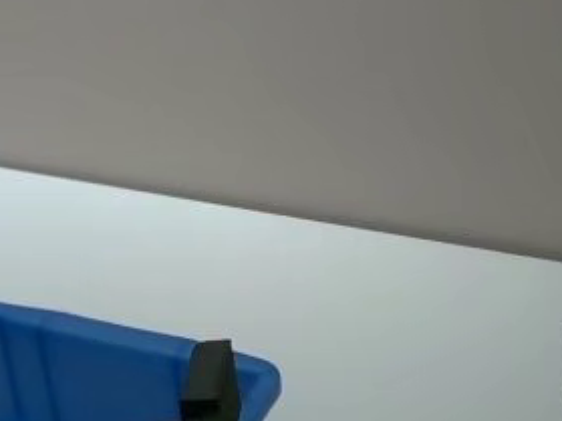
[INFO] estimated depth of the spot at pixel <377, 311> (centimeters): 52.2
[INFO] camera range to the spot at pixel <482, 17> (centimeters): 51.5
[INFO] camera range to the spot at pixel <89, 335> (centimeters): 39.3
